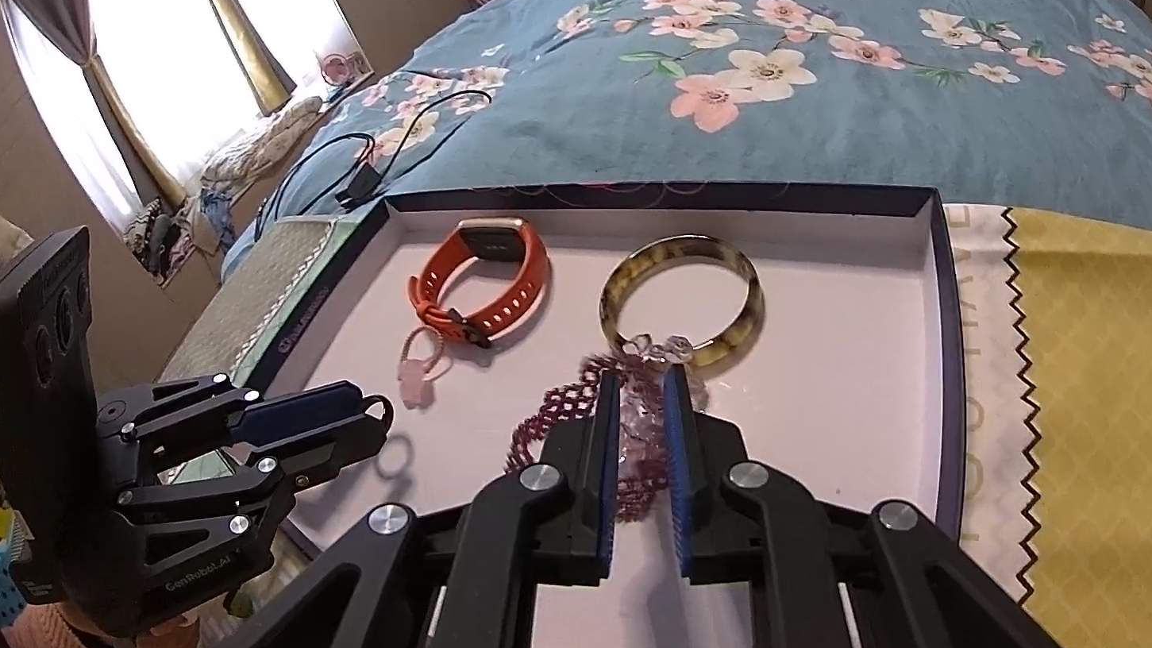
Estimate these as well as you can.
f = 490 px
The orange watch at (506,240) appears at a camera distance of 0.220 meters.
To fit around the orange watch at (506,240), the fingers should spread 0.063 meters.
